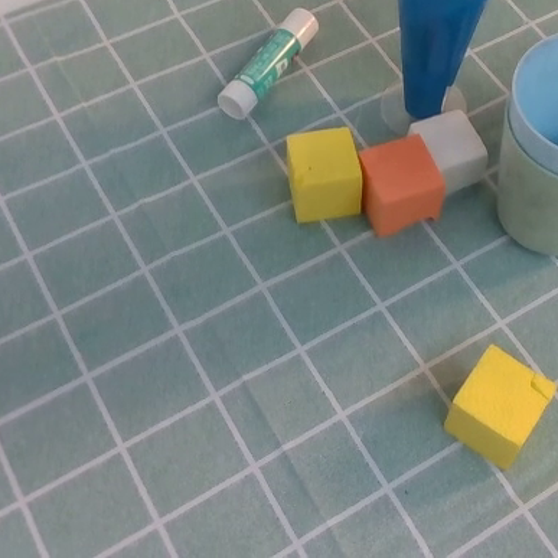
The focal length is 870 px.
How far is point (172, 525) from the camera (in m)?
0.390
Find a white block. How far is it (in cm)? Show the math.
Position in the image: (454, 143)
Edge pixels: (433, 117), (475, 182)
Size in pixels = √((475 − 433)² + (182 − 117)²) = 77 px
Real size ≈ 4.3 cm
Depth = focal length × real size / size in pixels = 870 × 4.3 / 77 = 48.6 cm
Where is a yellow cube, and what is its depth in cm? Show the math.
Position in the image: (499, 405)
Edge pixels: (472, 448), (524, 365)
Size in pixels = √((524 − 472)² + (448 − 365)²) = 98 px
Real size ≈ 4.6 cm
Depth = focal length × real size / size in pixels = 870 × 4.6 / 98 = 40.8 cm
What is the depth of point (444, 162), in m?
0.465
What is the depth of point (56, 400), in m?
0.418
